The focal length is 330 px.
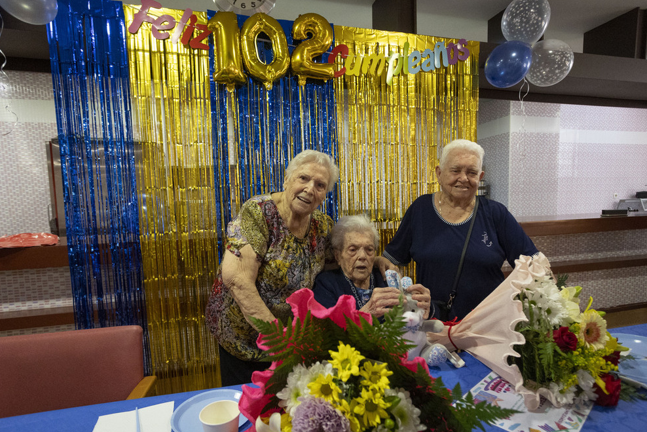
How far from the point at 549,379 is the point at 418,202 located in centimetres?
115

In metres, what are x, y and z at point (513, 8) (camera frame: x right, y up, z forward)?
(1.53, 1.67, 2.67)

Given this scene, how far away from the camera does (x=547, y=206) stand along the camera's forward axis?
506cm

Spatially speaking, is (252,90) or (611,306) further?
(611,306)

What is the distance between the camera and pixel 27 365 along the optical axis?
1413 mm

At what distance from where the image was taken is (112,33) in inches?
86.5

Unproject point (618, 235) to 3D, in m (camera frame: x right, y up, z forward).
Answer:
(3.36, -0.22, 3.78)

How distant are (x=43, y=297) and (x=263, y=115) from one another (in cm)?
205

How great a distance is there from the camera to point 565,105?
4.87 m

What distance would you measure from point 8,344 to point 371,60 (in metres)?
2.74

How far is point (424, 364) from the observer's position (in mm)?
728

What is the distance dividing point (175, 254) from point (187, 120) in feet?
3.18

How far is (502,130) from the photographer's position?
15.7ft

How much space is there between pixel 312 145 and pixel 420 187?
1.03m

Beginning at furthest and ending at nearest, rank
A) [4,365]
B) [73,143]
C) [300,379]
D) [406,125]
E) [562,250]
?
1. [562,250]
2. [406,125]
3. [73,143]
4. [4,365]
5. [300,379]

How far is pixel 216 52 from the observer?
91.0 inches

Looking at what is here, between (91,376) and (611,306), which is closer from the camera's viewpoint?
(91,376)

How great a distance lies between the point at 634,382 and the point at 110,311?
2847 millimetres

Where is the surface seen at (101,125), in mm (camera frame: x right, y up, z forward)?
(-1511, 616, 2263)

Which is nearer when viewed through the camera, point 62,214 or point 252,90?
point 252,90

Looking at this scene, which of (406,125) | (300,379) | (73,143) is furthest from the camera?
(406,125)

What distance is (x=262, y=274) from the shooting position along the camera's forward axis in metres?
1.59

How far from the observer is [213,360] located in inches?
99.5
